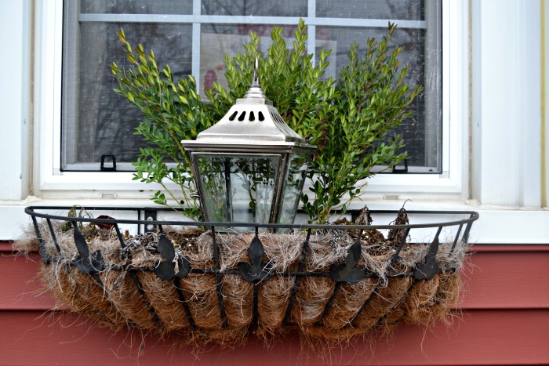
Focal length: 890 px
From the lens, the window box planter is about 1.42 meters away.
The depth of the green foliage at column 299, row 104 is 1.62 meters.
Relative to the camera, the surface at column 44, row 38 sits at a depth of 1.80 meters.
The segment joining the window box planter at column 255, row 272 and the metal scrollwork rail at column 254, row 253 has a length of 0.03 meters.
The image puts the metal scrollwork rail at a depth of 1.42 meters.
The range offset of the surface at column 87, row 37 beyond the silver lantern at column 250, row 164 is 0.34 meters.
